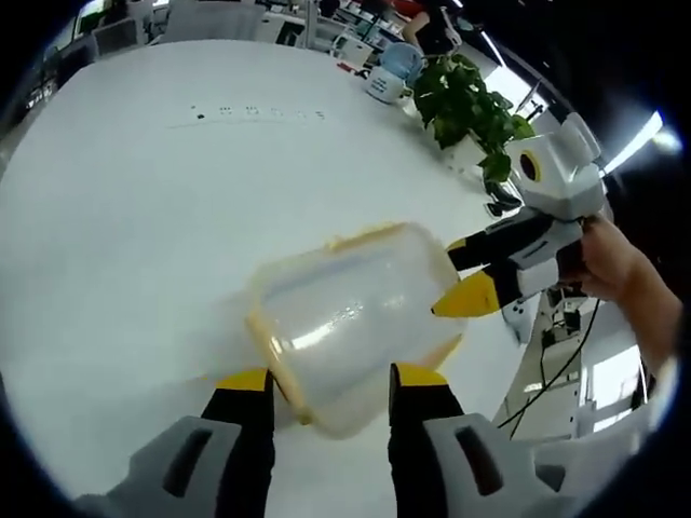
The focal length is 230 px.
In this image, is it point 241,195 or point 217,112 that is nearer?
point 241,195

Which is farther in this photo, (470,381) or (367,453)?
(470,381)

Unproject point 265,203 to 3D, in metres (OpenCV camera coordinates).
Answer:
(-0.078, -0.059, 0.219)

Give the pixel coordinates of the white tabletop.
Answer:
(140, 216)

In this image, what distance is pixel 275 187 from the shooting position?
235mm

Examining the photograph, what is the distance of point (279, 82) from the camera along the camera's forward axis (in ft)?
1.160

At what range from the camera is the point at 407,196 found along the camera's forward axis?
13.73 inches

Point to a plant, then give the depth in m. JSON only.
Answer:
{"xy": [464, 108], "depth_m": 0.384}

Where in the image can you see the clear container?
(348, 324)

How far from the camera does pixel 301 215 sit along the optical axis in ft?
0.771

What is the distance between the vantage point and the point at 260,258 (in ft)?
0.635

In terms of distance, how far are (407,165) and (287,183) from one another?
0.264m

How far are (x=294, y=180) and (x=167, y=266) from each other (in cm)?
16.6

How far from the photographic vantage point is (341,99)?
0.424m

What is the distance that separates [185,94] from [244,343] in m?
0.390

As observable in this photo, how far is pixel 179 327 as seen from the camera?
0.137 m

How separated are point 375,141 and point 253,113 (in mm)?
227

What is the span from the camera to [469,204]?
48.3 cm

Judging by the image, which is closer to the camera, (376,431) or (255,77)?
(376,431)

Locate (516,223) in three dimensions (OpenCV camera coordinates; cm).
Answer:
(16.7, -3.5, 16.8)
